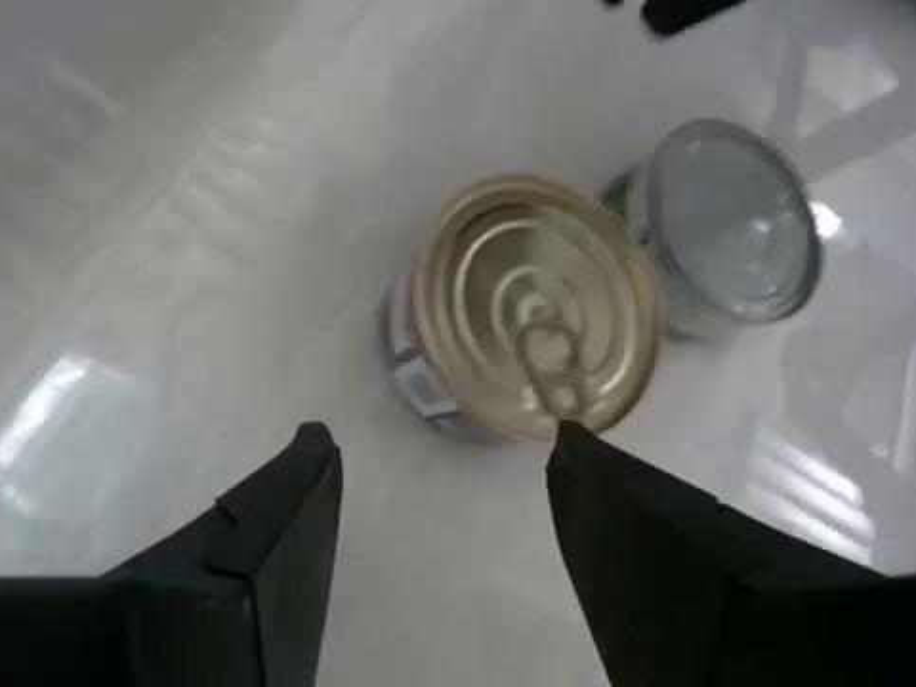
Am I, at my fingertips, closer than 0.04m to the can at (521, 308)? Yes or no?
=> No
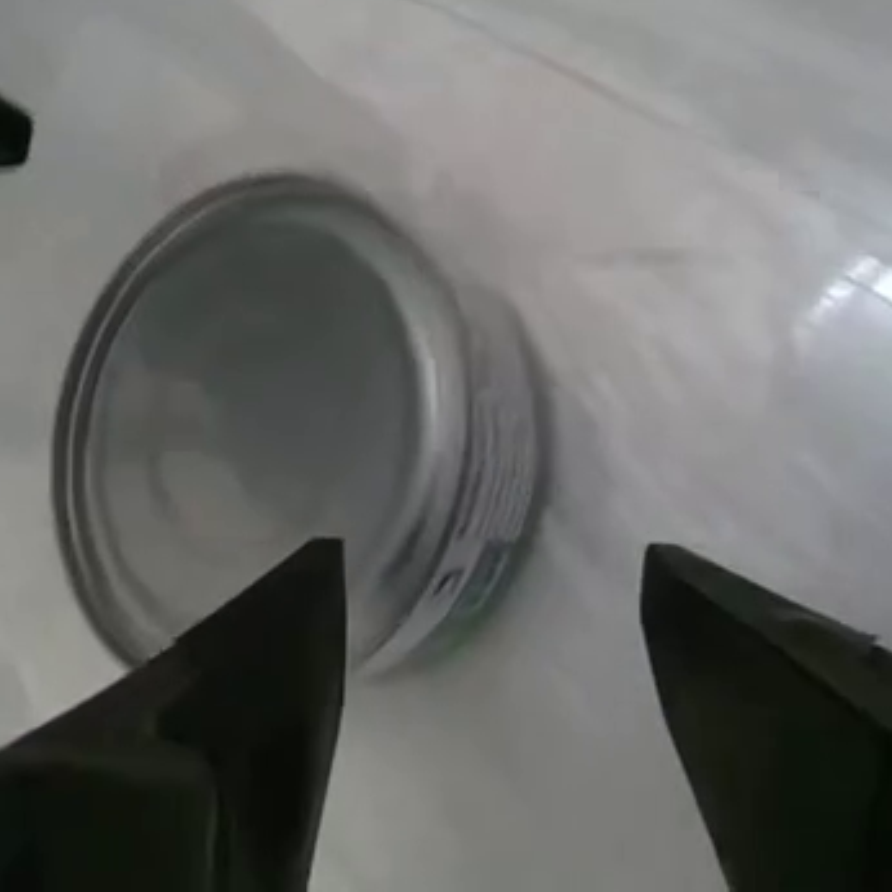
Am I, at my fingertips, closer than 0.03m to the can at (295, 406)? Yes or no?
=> No
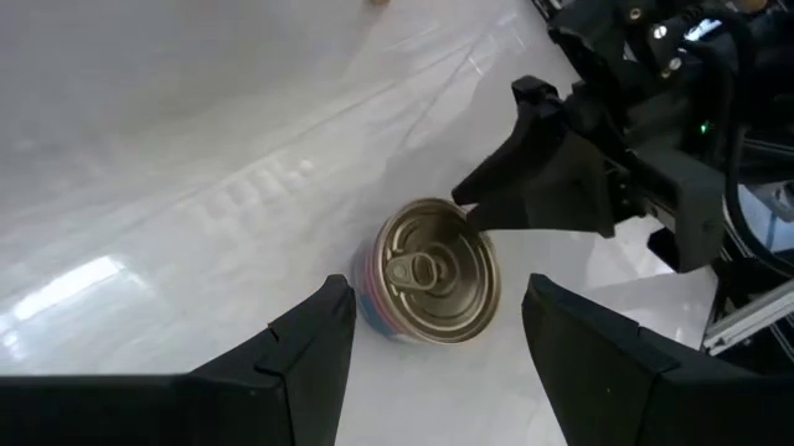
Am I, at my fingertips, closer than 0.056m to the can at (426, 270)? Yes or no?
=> No
